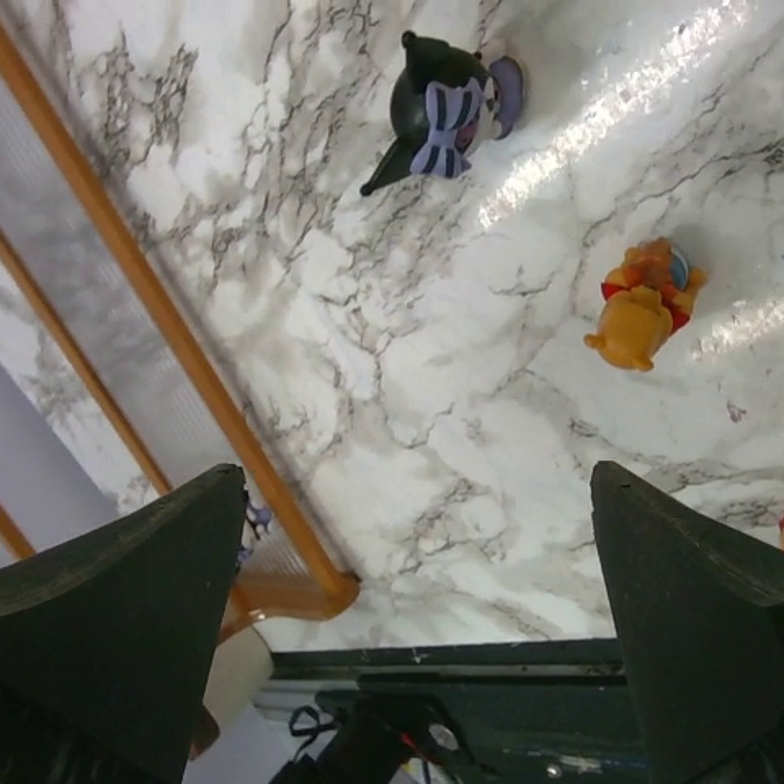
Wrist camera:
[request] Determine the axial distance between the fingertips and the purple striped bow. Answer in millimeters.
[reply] 110 millimeters
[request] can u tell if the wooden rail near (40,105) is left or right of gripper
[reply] left
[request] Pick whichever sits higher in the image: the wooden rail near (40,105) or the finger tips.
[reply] the wooden rail near (40,105)
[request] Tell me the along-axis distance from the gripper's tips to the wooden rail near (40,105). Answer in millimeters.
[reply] 292 millimeters
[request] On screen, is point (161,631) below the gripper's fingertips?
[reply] yes
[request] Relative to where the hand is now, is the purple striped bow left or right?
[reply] right
